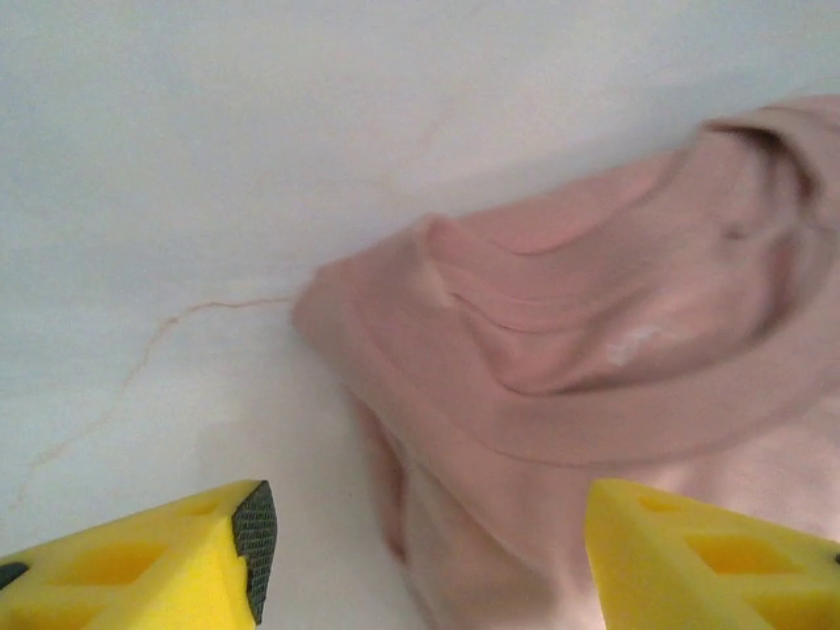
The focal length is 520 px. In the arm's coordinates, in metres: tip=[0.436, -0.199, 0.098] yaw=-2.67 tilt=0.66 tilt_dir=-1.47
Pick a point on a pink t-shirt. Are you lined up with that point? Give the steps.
Pink t-shirt: at (631, 322)
Spot straight below the gripper: (363, 459)
Error right in the image ≈ 0.076 m
Error up in the image ≈ 0.042 m
Image right, in the arm's axes = (cos(yaw), sin(yaw)) = (cos(-2.67), sin(-2.67)) = (-0.891, -0.454)
Image up, in the arm's axes = (-sin(yaw), cos(yaw)) = (0.454, -0.891)
Move = error right * image right + error up * image up = 0.076 * (-0.891, -0.454) + 0.042 * (0.454, -0.891) = (-0.049, -0.072) m
New position = tip + move = (0.436, -0.199) + (-0.049, -0.072) = (0.387, -0.271) m
Distance to move = sqrt((-0.049)^2 + (-0.072)^2) = 0.087 m
Lined up (within 0.02 m)? 0.087 >= 0.02, so no
